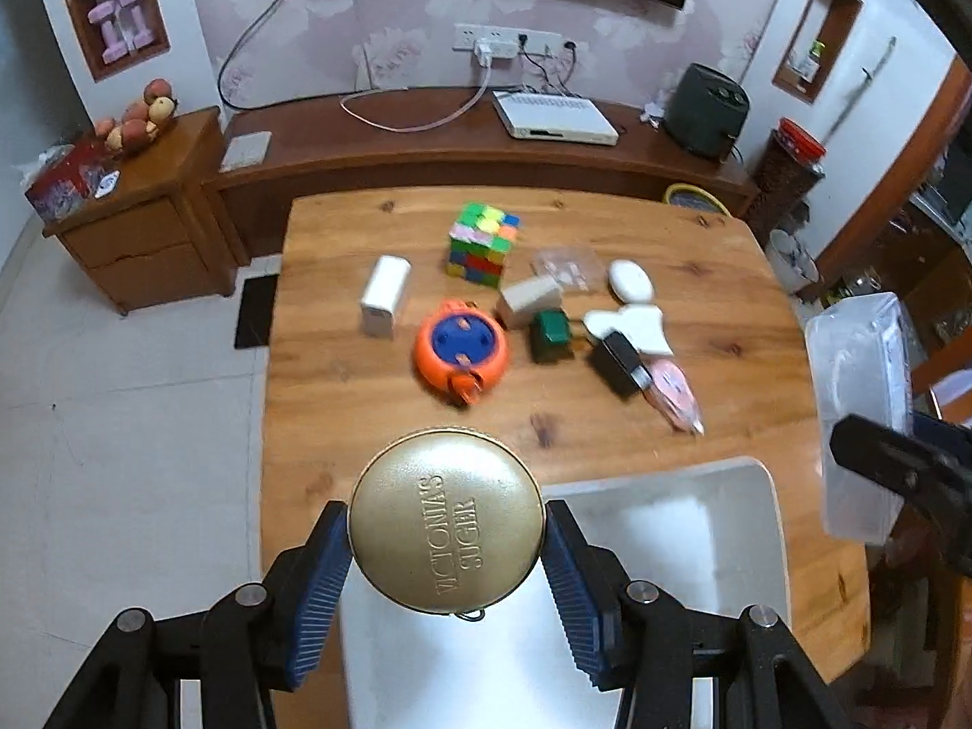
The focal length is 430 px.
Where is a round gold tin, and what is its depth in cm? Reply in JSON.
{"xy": [445, 519], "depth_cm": 10.3}
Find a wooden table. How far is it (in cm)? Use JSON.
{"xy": [755, 325], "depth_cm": 41.7}
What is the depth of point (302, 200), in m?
0.445
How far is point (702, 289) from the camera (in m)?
0.430
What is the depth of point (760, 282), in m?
0.450
